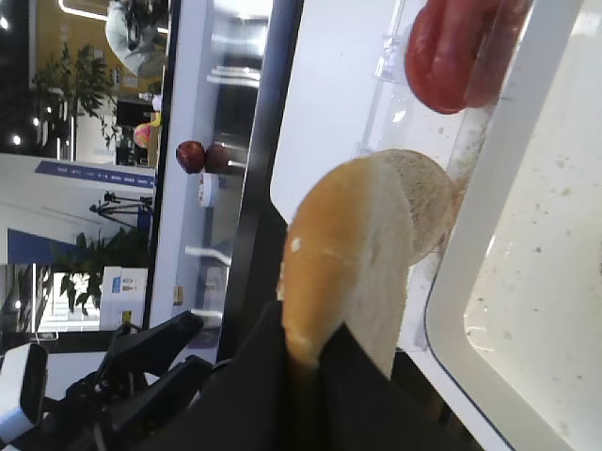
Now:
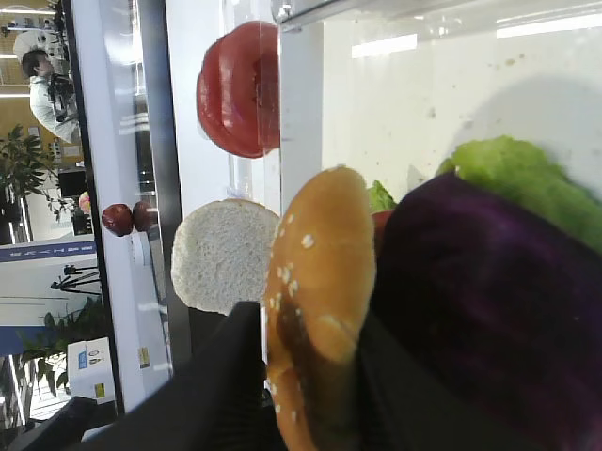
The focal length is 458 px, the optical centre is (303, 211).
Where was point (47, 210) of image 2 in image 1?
[98, 135]
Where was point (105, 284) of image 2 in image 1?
[158, 217]
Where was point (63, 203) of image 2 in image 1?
[115, 131]
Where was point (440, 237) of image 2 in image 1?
out of view
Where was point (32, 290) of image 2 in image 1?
[71, 208]
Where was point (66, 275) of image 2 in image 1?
[105, 201]
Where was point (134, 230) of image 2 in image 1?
[204, 171]
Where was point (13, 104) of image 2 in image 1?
[87, 24]
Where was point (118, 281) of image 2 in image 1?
[170, 217]
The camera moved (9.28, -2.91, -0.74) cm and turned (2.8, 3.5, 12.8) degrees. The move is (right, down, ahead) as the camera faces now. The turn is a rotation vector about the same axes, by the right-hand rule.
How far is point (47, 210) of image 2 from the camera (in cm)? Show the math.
Match in image 1: (98, 135)
Lens distortion: small
With the camera's turn undone = (98, 135) rotated by (-2.8, -3.5, -12.8) degrees = (55, 207)
Shift in x = 55 - 47 = 8 px, too small to triangulate
Depth ≈ 483.5 cm
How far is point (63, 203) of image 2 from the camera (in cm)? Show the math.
Match in image 1: (115, 131)
Lens distortion: small
With the camera's turn undone = (115, 131) rotated by (-2.8, -3.5, -12.8) degrees = (72, 199)
Shift in x = 72 - 63 = 9 px, too small to triangulate
Depth ≈ 486.2 cm
